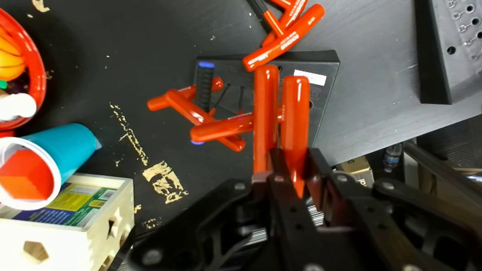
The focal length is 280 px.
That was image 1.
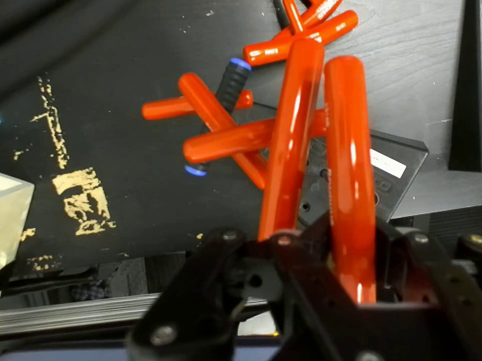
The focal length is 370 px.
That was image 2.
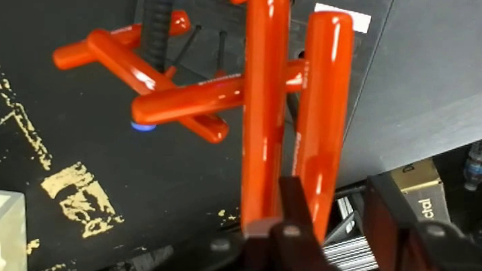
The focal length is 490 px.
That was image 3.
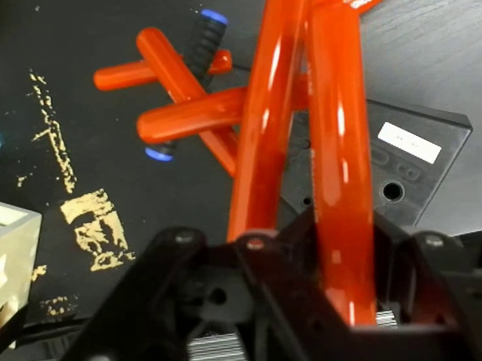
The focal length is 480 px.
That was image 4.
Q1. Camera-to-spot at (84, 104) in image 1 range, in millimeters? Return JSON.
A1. {"answer_mm": 442}

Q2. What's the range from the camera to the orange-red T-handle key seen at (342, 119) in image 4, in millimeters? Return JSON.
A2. {"answer_mm": 145}

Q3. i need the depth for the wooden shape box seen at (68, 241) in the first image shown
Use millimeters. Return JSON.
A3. {"answer_mm": 346}

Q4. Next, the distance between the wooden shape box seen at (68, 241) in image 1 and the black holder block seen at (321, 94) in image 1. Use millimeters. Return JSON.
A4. {"answer_mm": 382}

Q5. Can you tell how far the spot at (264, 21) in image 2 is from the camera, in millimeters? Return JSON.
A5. {"answer_mm": 401}

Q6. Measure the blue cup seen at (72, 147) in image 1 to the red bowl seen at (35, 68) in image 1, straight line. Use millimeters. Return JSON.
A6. {"answer_mm": 115}

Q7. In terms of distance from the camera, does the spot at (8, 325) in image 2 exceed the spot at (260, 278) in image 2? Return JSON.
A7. {"answer": true}

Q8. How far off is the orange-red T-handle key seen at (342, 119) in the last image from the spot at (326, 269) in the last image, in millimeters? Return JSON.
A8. {"answer_mm": 56}

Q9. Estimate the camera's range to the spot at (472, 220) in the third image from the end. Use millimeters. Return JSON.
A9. {"answer_mm": 1238}

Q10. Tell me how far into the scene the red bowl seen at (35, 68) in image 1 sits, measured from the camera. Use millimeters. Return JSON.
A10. {"answer_mm": 373}

